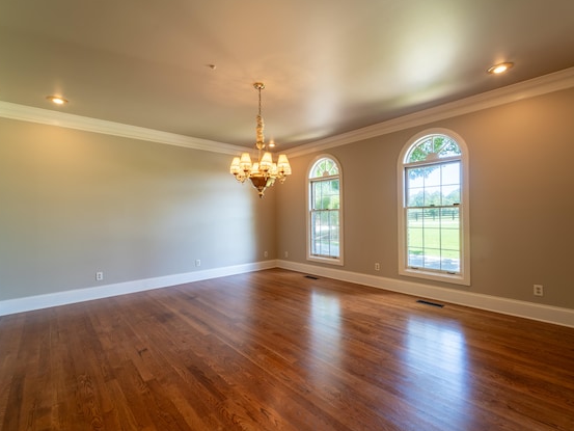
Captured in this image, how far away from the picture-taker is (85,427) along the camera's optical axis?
1735mm

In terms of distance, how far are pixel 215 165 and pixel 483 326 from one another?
5190 millimetres

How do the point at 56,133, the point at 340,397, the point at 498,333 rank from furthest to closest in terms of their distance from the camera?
the point at 56,133 > the point at 498,333 > the point at 340,397

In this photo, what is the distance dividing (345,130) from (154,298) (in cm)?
441

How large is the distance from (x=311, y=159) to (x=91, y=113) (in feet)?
13.2

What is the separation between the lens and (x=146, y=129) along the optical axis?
4868 mm

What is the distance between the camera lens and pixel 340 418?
181 centimetres

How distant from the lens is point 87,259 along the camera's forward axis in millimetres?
4340

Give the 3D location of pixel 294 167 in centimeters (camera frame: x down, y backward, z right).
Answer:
(-113, -654, 17)

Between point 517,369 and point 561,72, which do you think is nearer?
point 517,369

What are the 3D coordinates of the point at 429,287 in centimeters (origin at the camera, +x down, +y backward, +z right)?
(110, -432, 220)

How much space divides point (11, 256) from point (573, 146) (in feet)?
23.4

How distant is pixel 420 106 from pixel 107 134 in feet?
16.2

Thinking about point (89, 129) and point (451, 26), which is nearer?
point (451, 26)

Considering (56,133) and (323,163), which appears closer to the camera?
(56,133)

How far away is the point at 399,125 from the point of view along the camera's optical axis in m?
4.58

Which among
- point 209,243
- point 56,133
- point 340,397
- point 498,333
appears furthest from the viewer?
point 209,243

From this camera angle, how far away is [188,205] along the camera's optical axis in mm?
5485

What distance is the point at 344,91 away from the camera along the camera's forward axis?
3.52m

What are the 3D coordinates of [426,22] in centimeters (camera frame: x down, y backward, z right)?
(-156, -225, 113)

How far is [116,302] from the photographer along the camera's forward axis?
422 centimetres

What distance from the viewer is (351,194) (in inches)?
212

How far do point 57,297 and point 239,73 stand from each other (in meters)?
4.13
